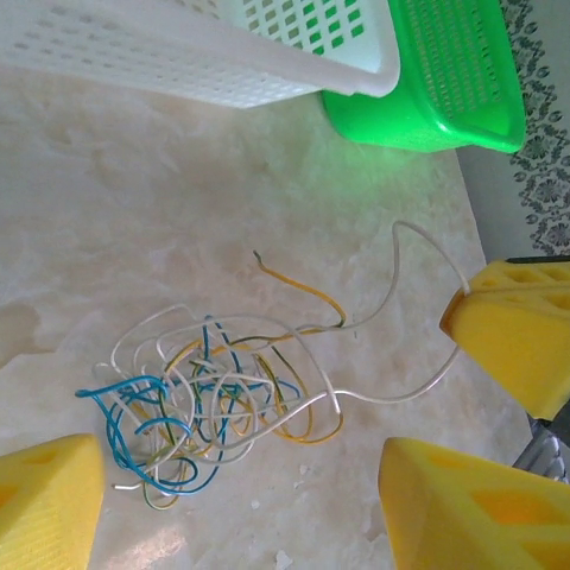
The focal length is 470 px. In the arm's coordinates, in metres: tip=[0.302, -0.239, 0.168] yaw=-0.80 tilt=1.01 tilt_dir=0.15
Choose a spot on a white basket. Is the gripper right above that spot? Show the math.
White basket: at (223, 52)
Where the gripper would land: (2, 444)
Error right in the picture ≈ 0.028 m
Error up in the picture ≈ 0.151 m
Picture right, in the arm's axes = (cos(yaw), sin(yaw)) = (cos(-0.80), sin(-0.80)) = (0.697, -0.717)
Picture up, in the arm's axes = (-sin(yaw), cos(yaw)) = (0.717, 0.697)
Move = error right * picture right + error up * picture up = 0.028 * (0.697, -0.717) + 0.151 * (0.717, 0.697) = (0.128, 0.085) m
Goal = tip + move = (0.302, -0.239) + (0.128, 0.085) = (0.430, -0.154) m
Distance to move = sqrt(0.128^2 + 0.085^2) = 0.154 m
Lined up (within 0.02 m)? 0.154 >= 0.02, so no
